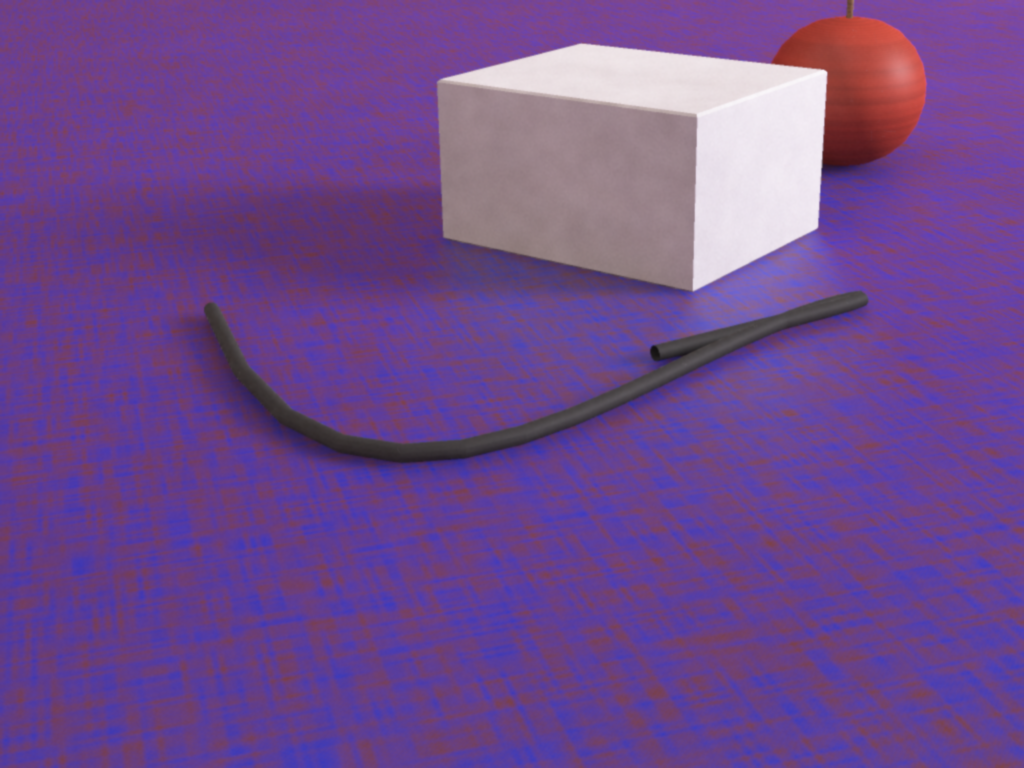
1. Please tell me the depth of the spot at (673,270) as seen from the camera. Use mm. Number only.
450
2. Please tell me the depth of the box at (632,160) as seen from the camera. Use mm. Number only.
447
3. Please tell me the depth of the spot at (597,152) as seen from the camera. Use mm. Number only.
454
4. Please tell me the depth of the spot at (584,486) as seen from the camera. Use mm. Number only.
330
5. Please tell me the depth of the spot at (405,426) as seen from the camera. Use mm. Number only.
362
